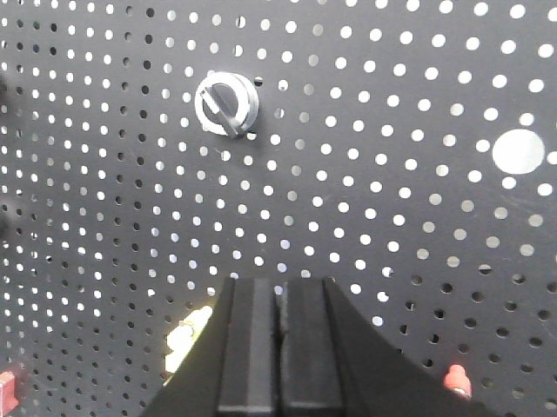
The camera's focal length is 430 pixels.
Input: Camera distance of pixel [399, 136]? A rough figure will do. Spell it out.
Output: two hundred forty-one millimetres
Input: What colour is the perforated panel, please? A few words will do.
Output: Dark grey
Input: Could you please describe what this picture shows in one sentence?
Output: A dark perforated panel with a round, silvery knob-like fitting and a white disc on it, seen past dark gripper fingers, with some yellow and reddish objects partly visible near the bottom.
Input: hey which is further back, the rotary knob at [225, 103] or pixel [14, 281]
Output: pixel [14, 281]
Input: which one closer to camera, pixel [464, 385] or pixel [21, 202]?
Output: pixel [464, 385]
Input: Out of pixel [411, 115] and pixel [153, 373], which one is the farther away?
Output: pixel [153, 373]
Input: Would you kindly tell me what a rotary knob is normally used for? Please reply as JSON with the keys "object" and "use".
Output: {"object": "rotary knob", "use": "turning by hand to adjust or switch a setting"}
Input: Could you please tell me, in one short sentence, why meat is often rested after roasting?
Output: Resting helps the meat keep its juices when it is cut.
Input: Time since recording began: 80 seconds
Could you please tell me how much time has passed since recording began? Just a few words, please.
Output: 80 seconds
